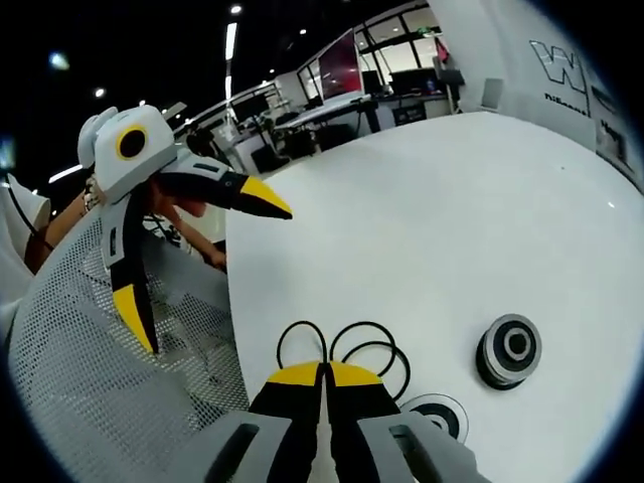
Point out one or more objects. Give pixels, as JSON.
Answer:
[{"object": "pinched ring", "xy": [302, 324]}, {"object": "wheel", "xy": [508, 349]}]

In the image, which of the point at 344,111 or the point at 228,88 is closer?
the point at 344,111

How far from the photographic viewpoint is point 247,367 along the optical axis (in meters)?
0.140

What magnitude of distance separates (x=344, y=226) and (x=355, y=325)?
0.119 meters

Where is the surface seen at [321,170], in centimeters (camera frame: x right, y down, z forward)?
(-0.6, -17.0, 39.5)

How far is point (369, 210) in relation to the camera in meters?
0.238

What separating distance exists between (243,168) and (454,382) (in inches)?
159.83

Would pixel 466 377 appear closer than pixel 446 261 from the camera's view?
Yes

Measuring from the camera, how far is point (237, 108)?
2.612 metres

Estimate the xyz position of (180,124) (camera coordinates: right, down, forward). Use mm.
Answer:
(-3504, -3234, 3522)

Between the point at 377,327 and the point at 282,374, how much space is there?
0.250ft

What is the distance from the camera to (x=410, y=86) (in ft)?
5.635

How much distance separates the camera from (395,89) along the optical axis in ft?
5.373

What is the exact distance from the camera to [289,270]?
0.207 meters

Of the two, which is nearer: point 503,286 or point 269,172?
point 503,286

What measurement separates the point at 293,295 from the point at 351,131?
7.195ft

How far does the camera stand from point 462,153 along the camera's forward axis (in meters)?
0.294

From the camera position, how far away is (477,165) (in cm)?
25.1
